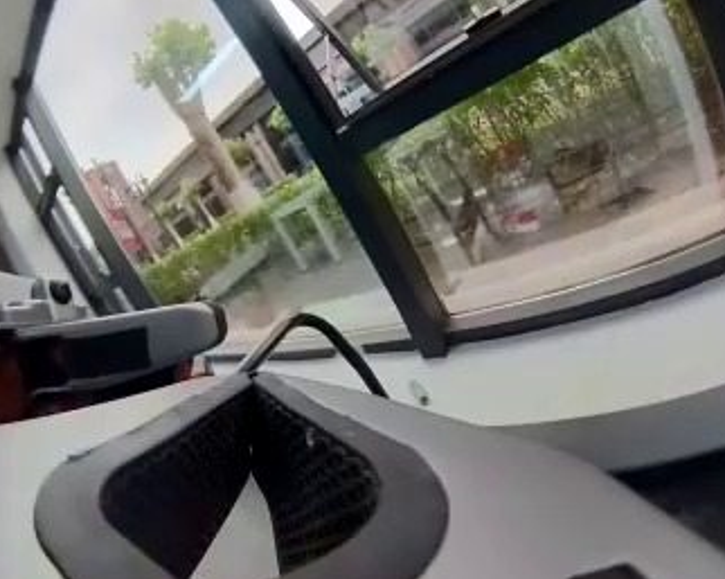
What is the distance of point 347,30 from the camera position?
2.276ft

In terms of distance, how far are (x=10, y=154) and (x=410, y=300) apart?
3120mm

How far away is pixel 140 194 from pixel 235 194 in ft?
2.149

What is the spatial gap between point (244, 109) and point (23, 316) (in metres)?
1.032

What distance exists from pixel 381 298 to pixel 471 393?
1.438 ft

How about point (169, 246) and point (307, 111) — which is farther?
point (169, 246)

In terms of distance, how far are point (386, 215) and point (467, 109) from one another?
327mm

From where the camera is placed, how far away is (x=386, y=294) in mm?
1182

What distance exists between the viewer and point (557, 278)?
0.935 metres

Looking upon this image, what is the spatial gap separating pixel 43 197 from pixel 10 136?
641 mm

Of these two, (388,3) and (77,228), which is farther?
(77,228)

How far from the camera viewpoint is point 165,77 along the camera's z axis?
3.097ft

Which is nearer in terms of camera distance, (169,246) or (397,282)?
(397,282)

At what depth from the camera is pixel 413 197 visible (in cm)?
94.4

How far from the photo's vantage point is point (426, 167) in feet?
2.900

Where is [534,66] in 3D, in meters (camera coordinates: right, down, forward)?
(0.412, -0.455, 0.663)

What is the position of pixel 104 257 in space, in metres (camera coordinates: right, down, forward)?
(-1.495, -0.129, 1.630)

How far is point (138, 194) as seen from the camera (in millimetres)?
1394

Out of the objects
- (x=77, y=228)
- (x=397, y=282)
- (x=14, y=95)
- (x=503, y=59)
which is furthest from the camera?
(x=77, y=228)

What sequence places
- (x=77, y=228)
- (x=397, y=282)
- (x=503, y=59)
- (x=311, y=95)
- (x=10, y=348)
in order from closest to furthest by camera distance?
(x=10, y=348)
(x=503, y=59)
(x=311, y=95)
(x=397, y=282)
(x=77, y=228)

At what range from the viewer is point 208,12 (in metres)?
0.753

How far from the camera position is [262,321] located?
62.16 inches

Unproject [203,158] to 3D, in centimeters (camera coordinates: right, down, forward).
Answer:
(-58.4, -48.8, 112.4)
